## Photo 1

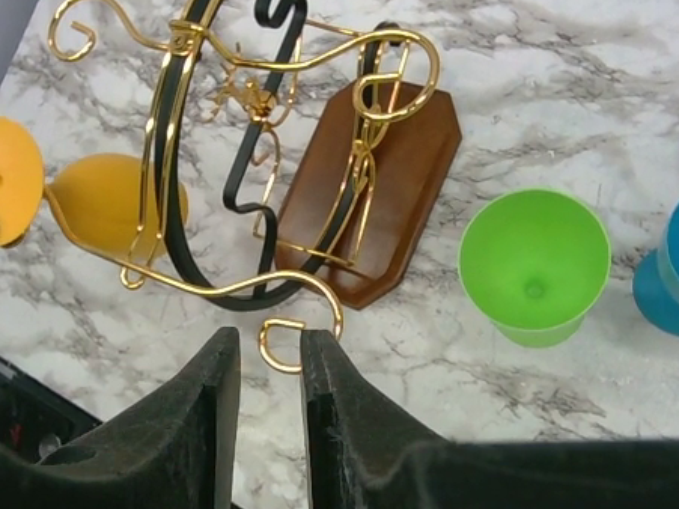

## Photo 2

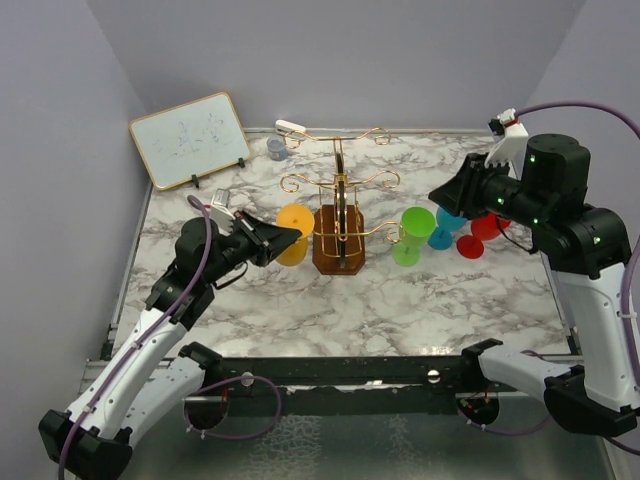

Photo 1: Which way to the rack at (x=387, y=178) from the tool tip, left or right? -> right
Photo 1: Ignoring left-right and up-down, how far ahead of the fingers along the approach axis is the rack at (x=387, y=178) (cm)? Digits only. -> 32.0
